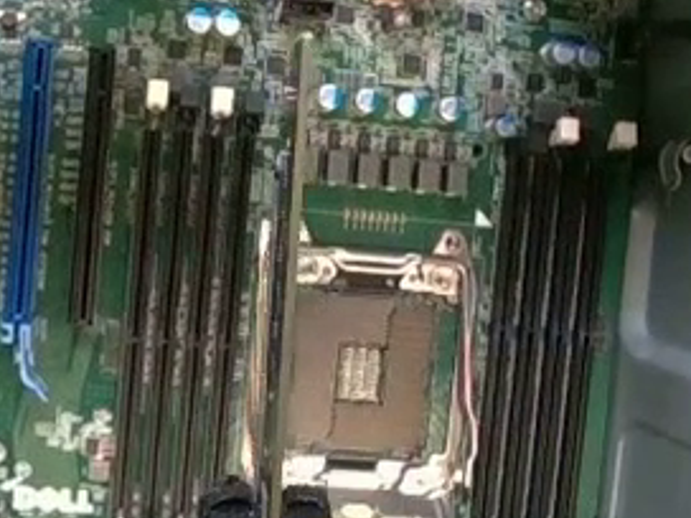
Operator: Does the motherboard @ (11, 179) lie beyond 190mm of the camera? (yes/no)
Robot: yes
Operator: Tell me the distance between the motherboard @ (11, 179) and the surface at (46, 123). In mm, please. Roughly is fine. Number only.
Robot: 23
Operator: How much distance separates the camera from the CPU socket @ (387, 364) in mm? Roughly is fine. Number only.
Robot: 348
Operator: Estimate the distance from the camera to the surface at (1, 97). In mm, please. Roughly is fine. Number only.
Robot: 312
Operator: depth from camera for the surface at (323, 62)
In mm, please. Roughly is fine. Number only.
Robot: 338
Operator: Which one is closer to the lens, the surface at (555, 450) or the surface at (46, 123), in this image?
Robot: surface at (46, 123)
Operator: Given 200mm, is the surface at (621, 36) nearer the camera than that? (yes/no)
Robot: no
